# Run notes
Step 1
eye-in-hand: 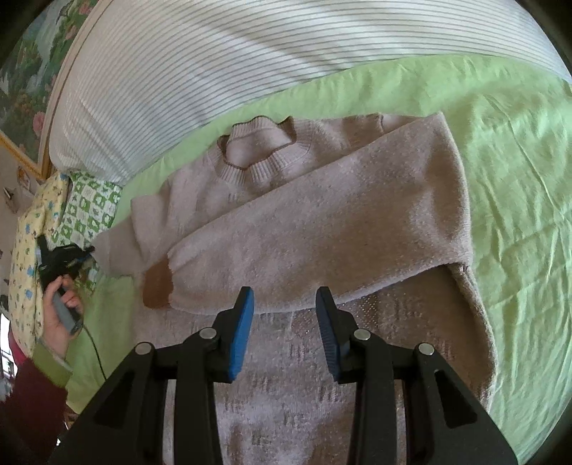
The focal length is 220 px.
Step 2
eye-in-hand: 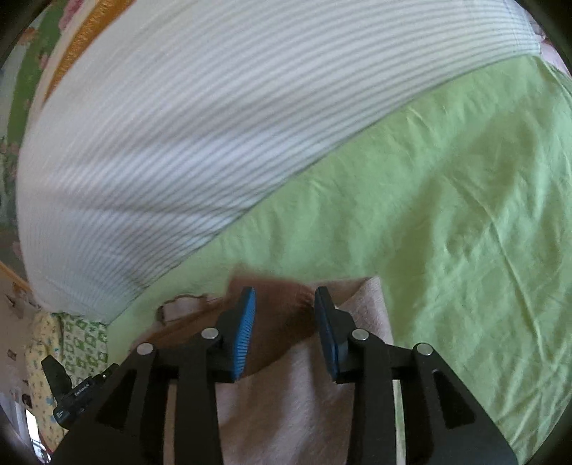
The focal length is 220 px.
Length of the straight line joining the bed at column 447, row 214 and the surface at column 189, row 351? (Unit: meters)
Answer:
about 0.184 m
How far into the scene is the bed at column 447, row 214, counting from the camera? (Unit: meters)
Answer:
about 0.135 m
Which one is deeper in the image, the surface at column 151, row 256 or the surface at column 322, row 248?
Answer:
the surface at column 151, row 256
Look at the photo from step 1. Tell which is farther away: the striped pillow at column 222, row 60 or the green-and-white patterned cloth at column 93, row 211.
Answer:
the green-and-white patterned cloth
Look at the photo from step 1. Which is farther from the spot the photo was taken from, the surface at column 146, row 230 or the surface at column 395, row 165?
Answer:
the surface at column 146, row 230
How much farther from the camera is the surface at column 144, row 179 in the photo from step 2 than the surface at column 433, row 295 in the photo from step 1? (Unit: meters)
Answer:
0.058 m
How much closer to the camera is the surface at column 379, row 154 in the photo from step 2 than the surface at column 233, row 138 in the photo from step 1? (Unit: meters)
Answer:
0.113 m
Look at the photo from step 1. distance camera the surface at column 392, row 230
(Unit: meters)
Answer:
about 0.169 m
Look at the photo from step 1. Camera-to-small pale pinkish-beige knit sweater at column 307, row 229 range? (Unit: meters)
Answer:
about 0.221 m
